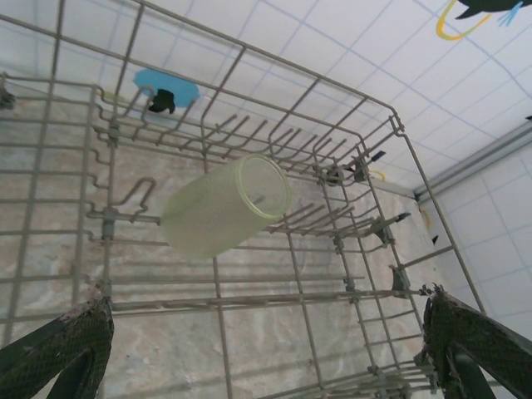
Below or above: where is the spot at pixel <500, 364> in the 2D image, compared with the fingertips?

below

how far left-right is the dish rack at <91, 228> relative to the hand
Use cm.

17.2 centimeters left

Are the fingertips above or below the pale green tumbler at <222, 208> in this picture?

below

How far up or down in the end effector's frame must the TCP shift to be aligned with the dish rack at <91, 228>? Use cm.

9.7 centimeters down

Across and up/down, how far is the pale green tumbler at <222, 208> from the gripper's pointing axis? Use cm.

3.7 centimeters left; 5.4 centimeters down

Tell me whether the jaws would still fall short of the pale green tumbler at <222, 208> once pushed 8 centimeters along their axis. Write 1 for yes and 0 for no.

1

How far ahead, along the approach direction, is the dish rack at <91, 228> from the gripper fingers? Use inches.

7.8 inches

